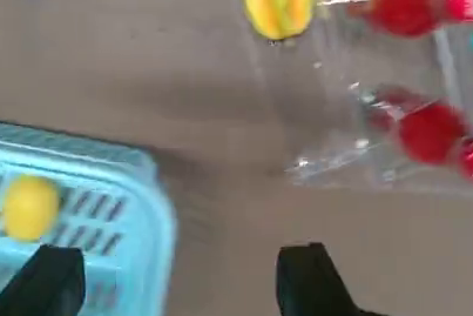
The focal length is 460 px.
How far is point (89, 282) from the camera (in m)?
0.552
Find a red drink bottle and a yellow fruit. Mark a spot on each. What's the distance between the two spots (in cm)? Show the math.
Red drink bottle: pixel (409, 2), depth ≈ 31.0 cm
Yellow fruit: pixel (33, 200), depth ≈ 50.5 cm
Difference in the image plane ≈ 37.7 cm
Depth difference = 50.5 - 31.0 = 19.5 cm
Distance = sqrt(difference in the image plane^2 + depth difference^2) = sqrt(37.7^2 + 19.5^2) = 42.4 cm
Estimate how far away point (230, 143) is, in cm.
54.7
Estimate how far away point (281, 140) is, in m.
0.546
